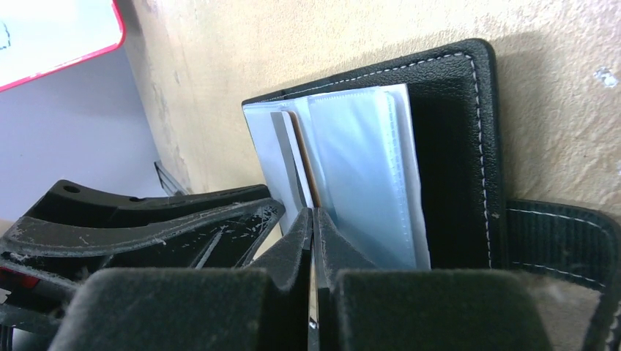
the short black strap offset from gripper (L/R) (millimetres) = 63 right
